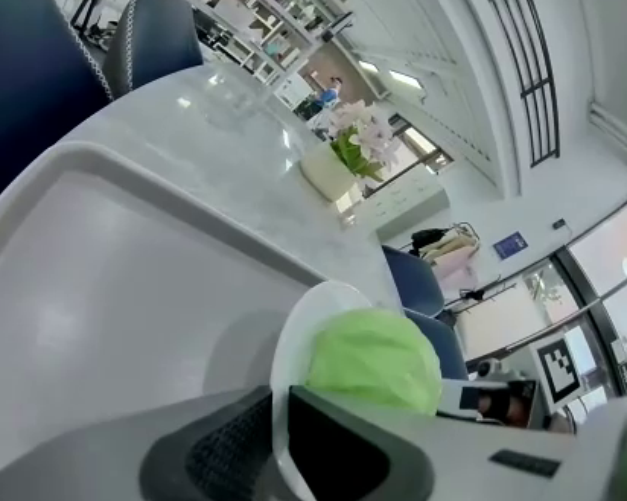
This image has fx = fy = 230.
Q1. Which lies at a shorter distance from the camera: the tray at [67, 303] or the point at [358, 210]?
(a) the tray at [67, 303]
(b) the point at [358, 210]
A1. a

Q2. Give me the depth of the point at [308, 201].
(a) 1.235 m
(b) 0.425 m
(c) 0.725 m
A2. b

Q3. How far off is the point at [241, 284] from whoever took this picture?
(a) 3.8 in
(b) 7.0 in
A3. b

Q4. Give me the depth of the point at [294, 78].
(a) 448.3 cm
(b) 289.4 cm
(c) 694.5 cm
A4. a

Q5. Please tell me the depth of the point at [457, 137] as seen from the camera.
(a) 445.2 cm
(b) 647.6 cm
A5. a

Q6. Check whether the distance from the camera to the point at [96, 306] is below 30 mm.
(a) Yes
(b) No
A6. b

